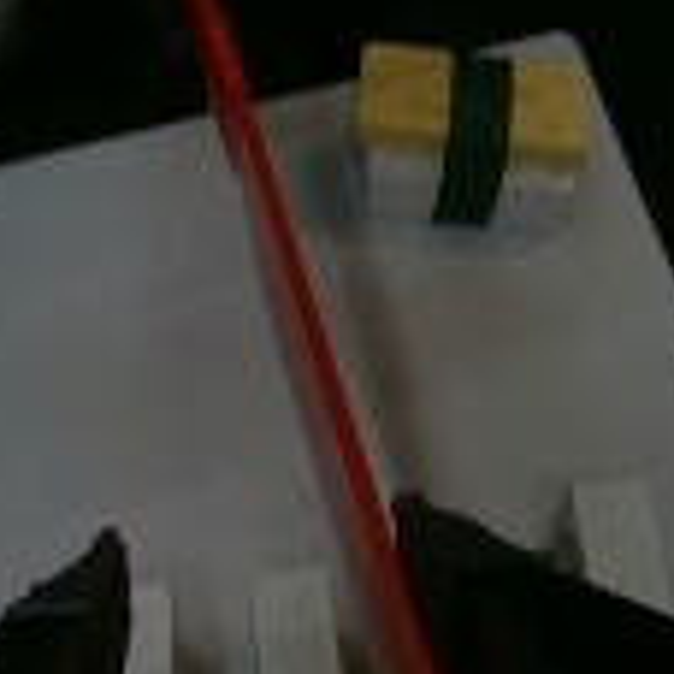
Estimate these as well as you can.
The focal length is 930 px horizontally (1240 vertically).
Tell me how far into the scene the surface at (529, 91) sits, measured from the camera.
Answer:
Approximately 12.7 inches.
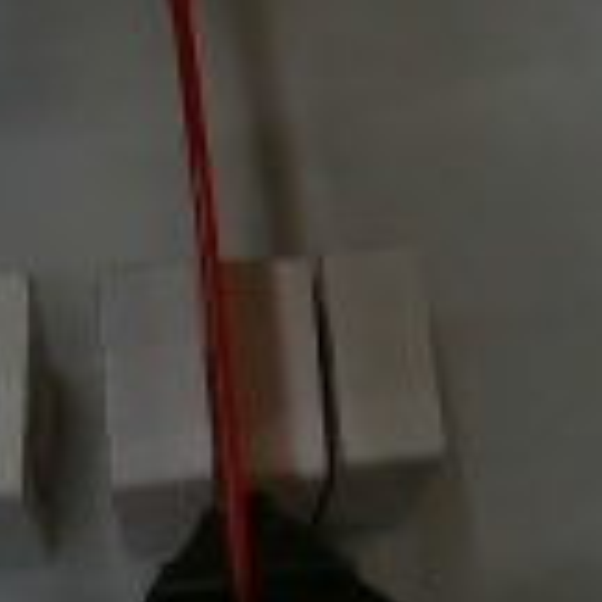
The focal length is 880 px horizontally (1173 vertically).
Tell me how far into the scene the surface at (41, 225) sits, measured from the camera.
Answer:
Approximately 8.6 inches.
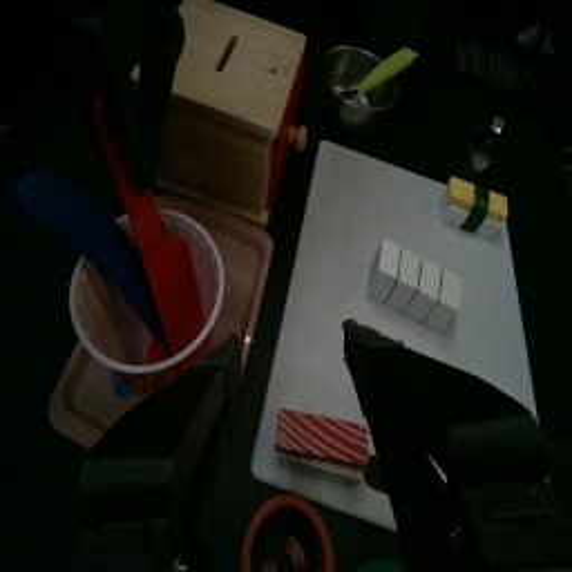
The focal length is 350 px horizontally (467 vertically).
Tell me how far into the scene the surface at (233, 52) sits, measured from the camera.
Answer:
Approximately 14.8 inches.
